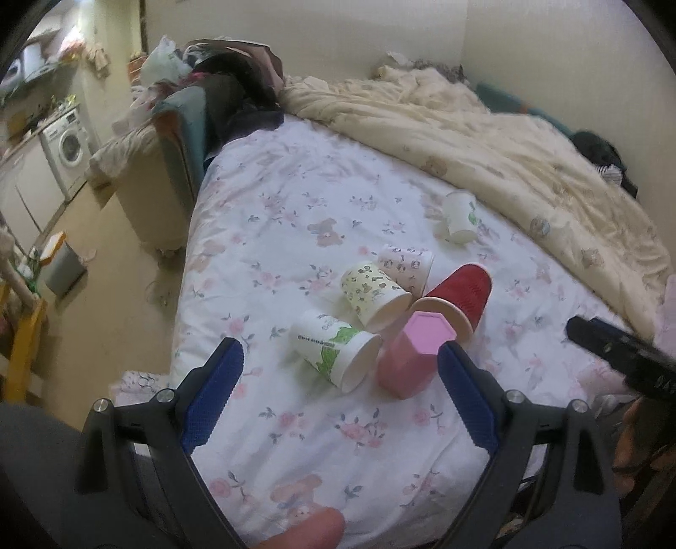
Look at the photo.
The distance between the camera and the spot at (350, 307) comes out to thirty-four centimetres.
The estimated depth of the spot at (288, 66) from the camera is one hundred fifteen centimetres.
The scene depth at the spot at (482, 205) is fifty-two centimetres.
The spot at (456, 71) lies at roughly one hundred twenty-one centimetres from the camera.
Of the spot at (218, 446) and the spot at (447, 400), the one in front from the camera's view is the spot at (218, 446).
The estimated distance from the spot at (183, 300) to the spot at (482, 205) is sixty-one centimetres.
